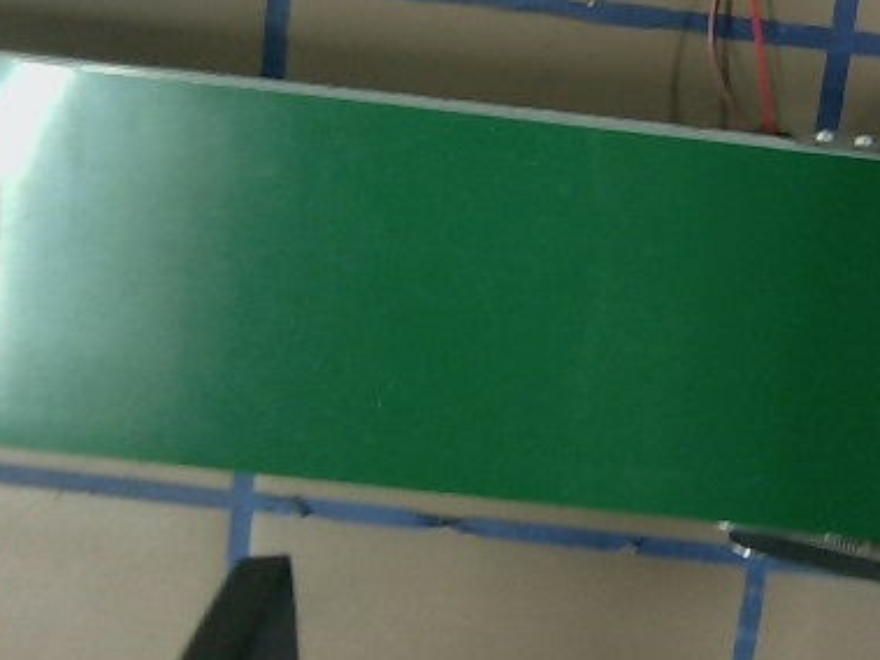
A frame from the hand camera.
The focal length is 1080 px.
the green conveyor belt seen at (442, 300) left/right of gripper: left
fingertips to the green conveyor belt seen at (442, 300) along approach axis (centimetres): 26
